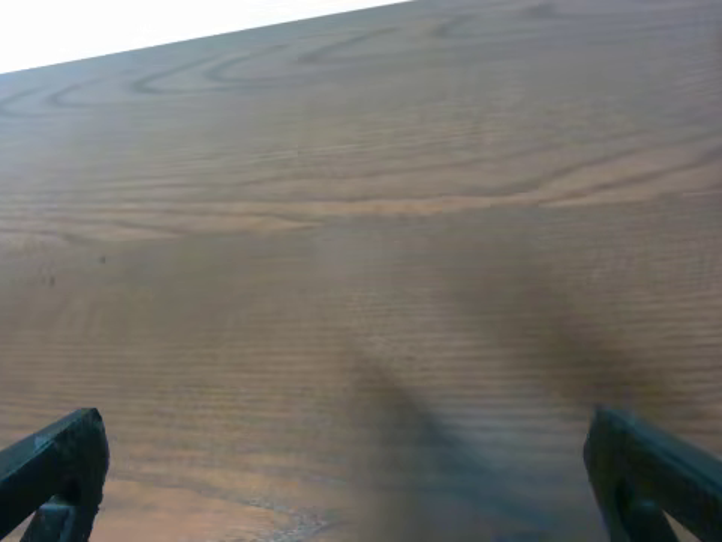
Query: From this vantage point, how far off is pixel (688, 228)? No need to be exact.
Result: Maybe 27 cm.
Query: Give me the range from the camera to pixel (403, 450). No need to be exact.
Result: 22 cm or so.
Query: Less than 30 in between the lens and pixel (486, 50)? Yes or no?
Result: Yes.
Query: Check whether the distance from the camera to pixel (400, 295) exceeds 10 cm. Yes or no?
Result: Yes.
